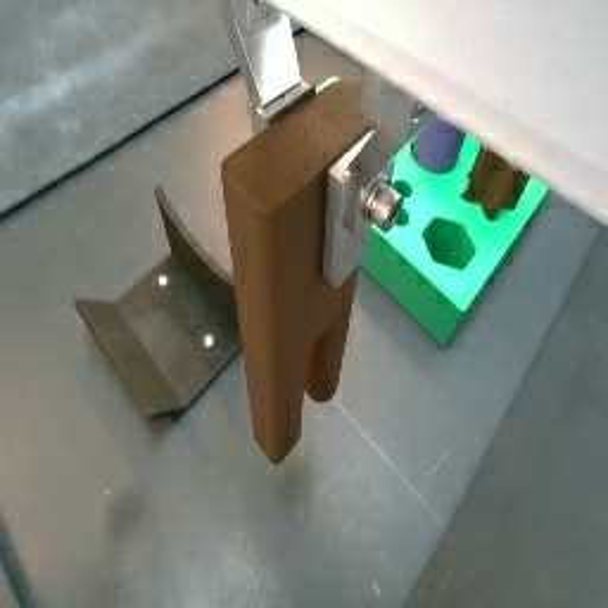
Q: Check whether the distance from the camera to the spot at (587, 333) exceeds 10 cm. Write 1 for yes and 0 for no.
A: 1
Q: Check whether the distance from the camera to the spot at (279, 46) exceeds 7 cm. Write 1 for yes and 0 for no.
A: 1
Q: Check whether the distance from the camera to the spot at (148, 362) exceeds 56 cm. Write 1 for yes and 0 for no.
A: 0
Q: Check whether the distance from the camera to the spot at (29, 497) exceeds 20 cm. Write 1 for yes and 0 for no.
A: 1
